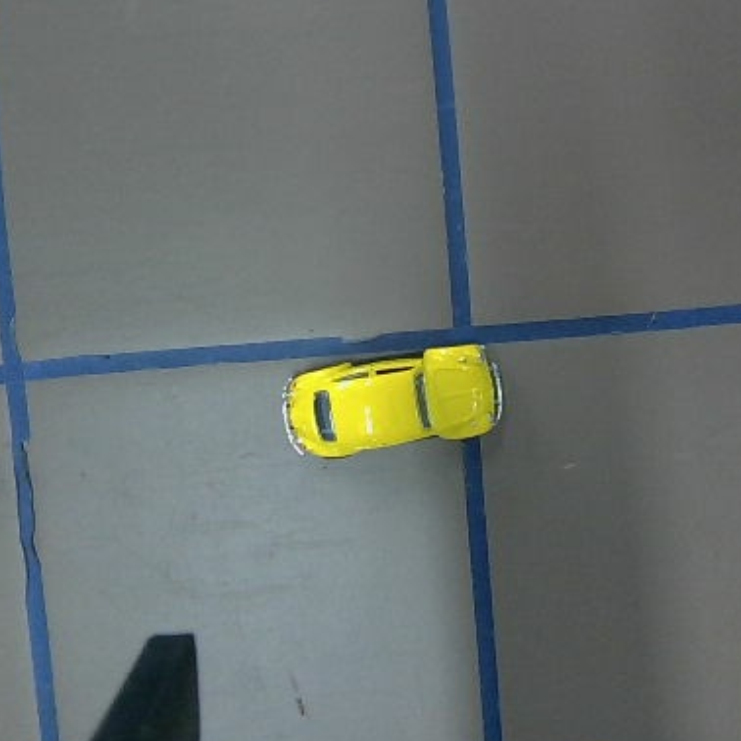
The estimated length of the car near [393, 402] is 11.2 cm.
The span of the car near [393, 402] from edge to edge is 4.3 cm.
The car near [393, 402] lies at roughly 44.4 cm from the camera.
